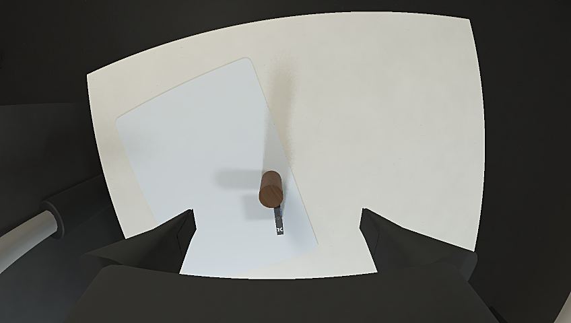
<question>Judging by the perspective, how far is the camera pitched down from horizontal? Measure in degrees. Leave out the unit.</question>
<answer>78</answer>
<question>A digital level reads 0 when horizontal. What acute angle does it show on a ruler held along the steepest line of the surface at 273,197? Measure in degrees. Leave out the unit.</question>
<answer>0</answer>
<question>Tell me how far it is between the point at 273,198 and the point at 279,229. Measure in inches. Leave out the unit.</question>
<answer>2.2</answer>
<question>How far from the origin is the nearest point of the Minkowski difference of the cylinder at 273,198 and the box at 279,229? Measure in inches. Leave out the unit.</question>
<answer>0.3</answer>
